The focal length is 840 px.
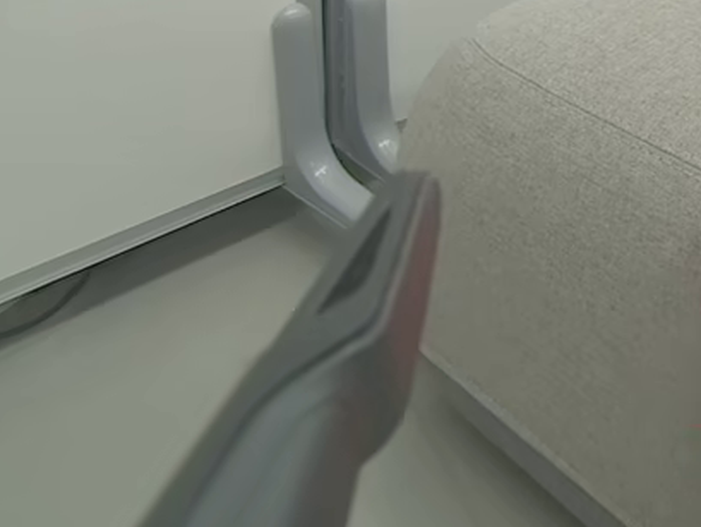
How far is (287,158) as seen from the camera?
0.862 meters

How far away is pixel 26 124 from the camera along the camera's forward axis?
27.55 inches

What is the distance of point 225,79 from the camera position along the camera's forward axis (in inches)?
30.58

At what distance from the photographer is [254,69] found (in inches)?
30.99

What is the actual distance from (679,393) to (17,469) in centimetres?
50.7

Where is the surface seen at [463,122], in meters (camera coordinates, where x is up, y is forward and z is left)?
(0.082, 0.498, -0.064)

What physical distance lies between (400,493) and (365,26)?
1.401ft

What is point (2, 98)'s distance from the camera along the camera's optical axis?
67.9cm

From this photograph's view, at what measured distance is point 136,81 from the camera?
73.0 cm

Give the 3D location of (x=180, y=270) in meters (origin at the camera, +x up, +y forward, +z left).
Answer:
(-0.003, 0.889, 0.152)

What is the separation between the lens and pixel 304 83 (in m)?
0.821

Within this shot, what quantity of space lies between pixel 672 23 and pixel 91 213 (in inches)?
19.90

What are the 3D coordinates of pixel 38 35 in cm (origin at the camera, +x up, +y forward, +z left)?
(16.4, 66.6, 21.4)

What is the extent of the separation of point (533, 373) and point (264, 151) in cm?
42.6

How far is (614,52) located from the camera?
0.449m

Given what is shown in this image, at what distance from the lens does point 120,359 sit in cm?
80.5
